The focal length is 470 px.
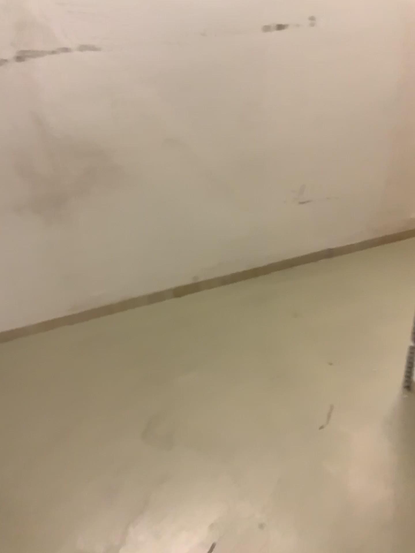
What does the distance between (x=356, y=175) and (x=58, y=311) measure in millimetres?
1899

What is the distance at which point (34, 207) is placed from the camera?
7.32 feet

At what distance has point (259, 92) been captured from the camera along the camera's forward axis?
2.38 metres

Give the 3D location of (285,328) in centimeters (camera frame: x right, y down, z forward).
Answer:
(40, 29, 237)

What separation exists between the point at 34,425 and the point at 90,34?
1675 millimetres

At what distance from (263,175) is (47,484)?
5.97ft

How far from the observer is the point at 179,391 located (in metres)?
2.05

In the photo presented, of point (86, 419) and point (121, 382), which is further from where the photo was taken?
point (121, 382)

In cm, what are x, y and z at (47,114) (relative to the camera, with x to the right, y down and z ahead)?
(-70, -69, 207)

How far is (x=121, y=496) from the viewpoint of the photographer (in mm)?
1621

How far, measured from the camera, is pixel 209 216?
8.50ft

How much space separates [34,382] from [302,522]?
4.41ft

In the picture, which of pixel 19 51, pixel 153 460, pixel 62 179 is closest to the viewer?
pixel 153 460

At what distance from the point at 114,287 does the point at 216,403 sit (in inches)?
37.2

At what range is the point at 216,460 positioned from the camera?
1.72m

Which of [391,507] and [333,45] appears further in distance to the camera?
[333,45]

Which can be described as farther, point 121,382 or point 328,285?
point 328,285

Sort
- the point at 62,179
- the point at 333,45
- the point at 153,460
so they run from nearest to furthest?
the point at 153,460 < the point at 62,179 < the point at 333,45

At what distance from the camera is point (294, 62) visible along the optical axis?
238 cm

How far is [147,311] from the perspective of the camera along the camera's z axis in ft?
8.61

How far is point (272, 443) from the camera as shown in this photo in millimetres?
1756

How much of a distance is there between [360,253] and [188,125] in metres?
1.42

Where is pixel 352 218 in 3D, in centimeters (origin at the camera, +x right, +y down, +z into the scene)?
(92, -33, 295)
